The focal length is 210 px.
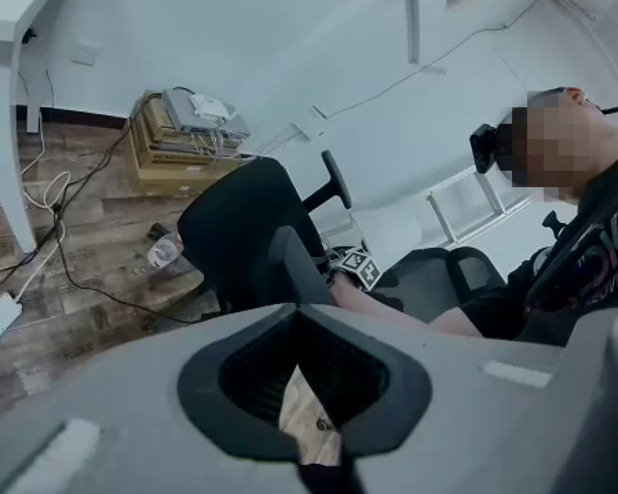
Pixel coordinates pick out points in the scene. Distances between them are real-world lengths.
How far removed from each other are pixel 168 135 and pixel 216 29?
45.6 cm

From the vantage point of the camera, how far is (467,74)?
3.001ft

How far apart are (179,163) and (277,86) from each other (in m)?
0.66

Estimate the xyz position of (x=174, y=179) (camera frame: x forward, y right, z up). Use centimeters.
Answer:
(78.3, -60.2, 28.1)

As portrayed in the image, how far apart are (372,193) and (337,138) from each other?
482mm

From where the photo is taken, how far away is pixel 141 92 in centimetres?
55.2

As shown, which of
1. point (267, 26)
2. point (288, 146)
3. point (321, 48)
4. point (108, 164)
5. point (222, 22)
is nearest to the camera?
point (222, 22)

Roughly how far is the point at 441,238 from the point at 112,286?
5.774 ft

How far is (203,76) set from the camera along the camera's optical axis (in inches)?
25.36

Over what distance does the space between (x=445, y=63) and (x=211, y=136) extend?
5.141 ft

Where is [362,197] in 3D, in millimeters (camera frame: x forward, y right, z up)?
(1502, 404, 360)

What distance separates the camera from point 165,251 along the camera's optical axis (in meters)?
0.69

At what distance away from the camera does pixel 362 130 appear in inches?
51.39

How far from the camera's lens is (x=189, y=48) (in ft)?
1.60

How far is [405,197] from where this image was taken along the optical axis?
1385mm

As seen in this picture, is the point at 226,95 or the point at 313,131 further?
the point at 313,131

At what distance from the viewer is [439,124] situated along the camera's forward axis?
1118mm

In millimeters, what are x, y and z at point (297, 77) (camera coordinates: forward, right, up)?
(879, -47, 895)

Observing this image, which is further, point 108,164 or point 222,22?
point 108,164

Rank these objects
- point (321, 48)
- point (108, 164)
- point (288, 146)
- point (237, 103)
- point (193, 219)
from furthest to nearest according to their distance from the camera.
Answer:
point (288, 146)
point (237, 103)
point (321, 48)
point (108, 164)
point (193, 219)

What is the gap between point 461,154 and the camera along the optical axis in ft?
3.74

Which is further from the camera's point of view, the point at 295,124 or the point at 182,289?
the point at 295,124

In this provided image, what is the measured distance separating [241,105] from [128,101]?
57.1 cm
